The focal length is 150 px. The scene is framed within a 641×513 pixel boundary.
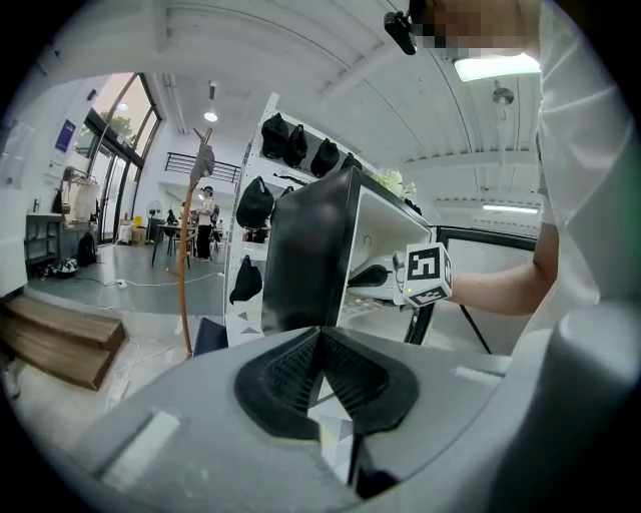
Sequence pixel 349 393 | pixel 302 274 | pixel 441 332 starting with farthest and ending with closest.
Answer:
pixel 441 332 → pixel 302 274 → pixel 349 393

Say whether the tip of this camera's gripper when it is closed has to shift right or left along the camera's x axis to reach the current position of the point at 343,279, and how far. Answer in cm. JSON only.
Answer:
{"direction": "right", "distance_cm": 2.7}

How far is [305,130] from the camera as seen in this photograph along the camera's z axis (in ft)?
2.651

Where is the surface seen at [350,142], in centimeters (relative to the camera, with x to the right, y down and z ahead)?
(43.5, -158.7, 185.6)

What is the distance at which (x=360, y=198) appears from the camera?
21.7 centimetres

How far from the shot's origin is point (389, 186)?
33.4 centimetres

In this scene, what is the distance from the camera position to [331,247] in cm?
22.5

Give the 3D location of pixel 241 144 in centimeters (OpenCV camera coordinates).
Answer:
(-254.0, -356.8, 399.4)

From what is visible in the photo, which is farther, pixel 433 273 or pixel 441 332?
pixel 441 332

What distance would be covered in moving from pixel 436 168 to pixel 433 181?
0.649 m

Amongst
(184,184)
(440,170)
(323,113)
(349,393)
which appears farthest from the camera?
(184,184)

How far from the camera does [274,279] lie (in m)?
0.389

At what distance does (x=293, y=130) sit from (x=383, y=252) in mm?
816

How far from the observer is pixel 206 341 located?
0.386 meters

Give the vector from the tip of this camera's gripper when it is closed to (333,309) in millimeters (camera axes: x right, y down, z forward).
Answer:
(12, 31, 111)

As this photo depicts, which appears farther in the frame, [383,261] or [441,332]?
[441,332]

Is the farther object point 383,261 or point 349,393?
point 383,261

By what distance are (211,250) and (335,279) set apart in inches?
165.95

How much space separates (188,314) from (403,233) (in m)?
2.197

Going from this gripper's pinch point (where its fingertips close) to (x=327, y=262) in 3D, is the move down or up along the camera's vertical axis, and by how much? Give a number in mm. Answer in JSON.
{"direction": "up", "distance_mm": 41}

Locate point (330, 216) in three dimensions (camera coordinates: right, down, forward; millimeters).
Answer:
(16, -57, 231)

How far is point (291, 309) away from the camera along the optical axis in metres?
0.306

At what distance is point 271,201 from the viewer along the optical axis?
2.315 feet

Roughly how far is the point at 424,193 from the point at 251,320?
168.77 inches

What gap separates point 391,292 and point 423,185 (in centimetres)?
385.2

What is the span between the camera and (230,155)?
13.752ft

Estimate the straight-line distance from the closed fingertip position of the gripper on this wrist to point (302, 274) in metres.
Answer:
0.176
